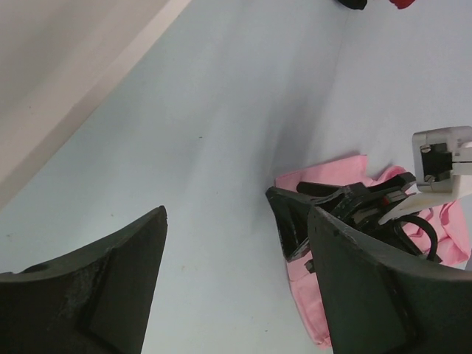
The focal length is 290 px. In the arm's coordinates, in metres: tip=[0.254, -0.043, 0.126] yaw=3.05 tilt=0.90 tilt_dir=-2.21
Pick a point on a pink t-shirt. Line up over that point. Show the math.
Pink t-shirt: pixel (328, 172)
Where the gripper would land: (161, 182)
Offset right in the picture ≈ 0.216 m
Offset up in the picture ≈ -0.007 m (as if seen from straight overhead; perspective puts the point's pixel above the landing spot)
Picture right, in the arm's axes = (cos(yaw), sin(yaw)) = (cos(3.05), sin(3.05)) = (-0.996, 0.091)
Picture up, in the arm's axes = (-sin(yaw), cos(yaw)) = (-0.091, -0.996)
Move = offset right · picture right + offset up · picture up = 0.216 · (-0.996, 0.091) + (-0.007) · (-0.091, -0.996) = (-0.214, 0.027) m
New position = tip + move = (0.254, -0.043) + (-0.214, 0.027) = (0.040, -0.016) m
Length of the move = √((-0.214)² + 0.027²) = 0.216 m
Lined up before moving (within 0.02 m)? 0.216 ≥ 0.02, so no
